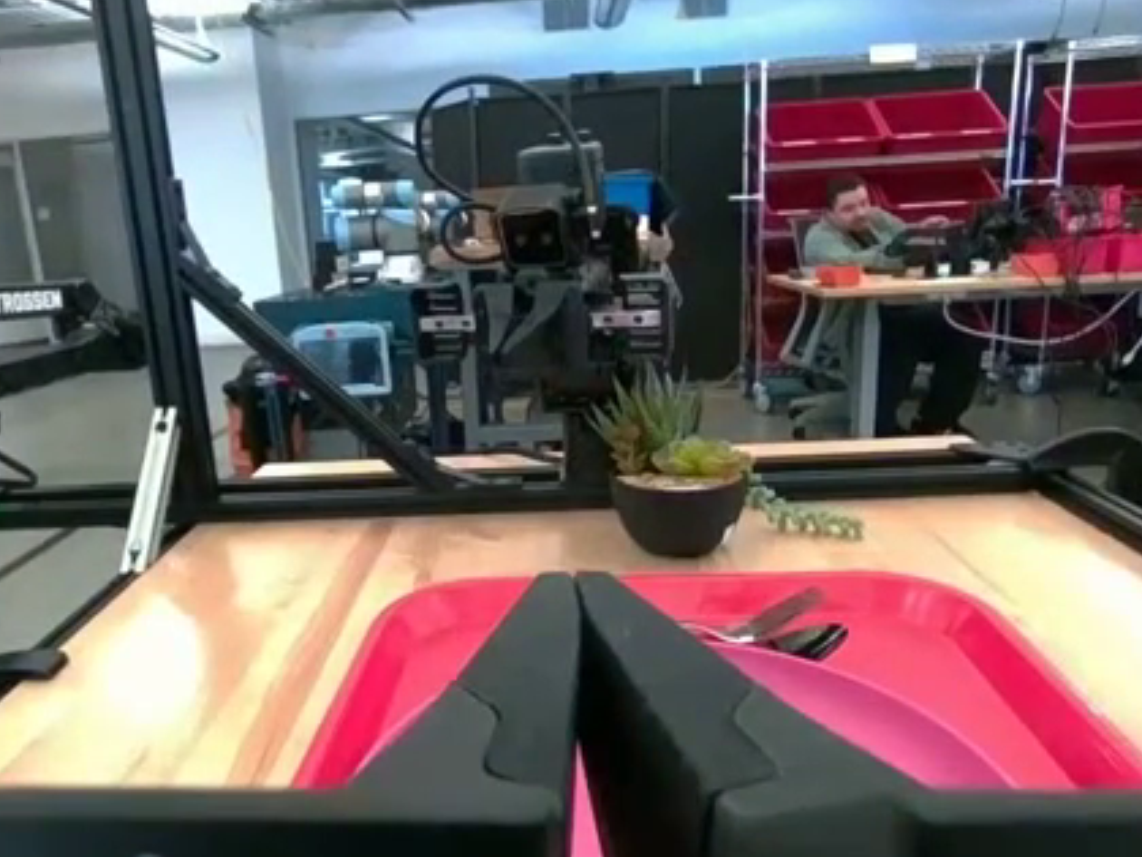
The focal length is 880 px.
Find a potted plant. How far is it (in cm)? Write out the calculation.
Position in the image: (686, 482)
Edges: (662, 553), (744, 452)
Size in the image = √((744 − 662)² + (553 − 452)²) = 130 px
True size ≈ 9.2 cm
Depth = focal length × true size / size in the image = 880 × 9.2 / 130 = 62.3 cm
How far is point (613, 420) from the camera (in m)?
0.677
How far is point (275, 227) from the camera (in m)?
5.028
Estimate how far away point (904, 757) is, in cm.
35.6
